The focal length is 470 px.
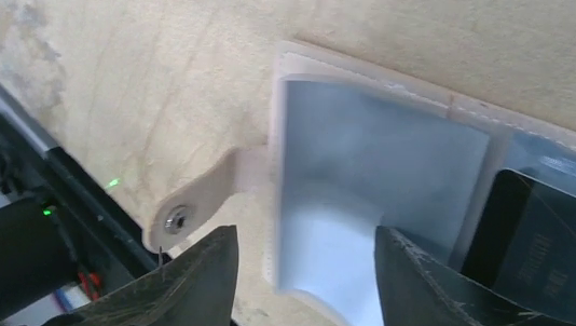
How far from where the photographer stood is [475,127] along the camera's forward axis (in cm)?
12.0

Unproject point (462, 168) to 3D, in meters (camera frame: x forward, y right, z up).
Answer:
(0.126, 0.048, -0.002)

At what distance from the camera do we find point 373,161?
0.145 m

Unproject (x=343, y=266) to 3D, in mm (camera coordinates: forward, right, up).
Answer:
(166, 20, -36)

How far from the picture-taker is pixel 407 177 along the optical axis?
139 mm

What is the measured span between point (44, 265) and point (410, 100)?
251mm

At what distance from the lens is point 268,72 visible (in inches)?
6.34

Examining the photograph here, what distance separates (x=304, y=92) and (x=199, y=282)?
0.077 metres

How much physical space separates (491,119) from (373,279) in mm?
70

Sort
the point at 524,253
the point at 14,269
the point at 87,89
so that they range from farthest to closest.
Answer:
the point at 14,269 → the point at 87,89 → the point at 524,253

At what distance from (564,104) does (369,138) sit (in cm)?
5.5

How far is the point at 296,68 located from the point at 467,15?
0.058m

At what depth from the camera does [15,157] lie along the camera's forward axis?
0.322 metres

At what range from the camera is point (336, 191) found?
0.160m

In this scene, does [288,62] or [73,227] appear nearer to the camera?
[288,62]

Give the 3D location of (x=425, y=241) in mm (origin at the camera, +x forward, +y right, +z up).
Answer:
(141, 42, -24)

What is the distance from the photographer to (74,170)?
295mm

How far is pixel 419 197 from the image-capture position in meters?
0.139

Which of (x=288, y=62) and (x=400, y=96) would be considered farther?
(x=288, y=62)

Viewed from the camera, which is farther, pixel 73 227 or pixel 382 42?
pixel 73 227

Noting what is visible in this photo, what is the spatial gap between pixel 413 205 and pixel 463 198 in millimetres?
16

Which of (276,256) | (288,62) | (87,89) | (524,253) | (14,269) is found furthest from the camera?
(14,269)

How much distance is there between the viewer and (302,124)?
159 mm
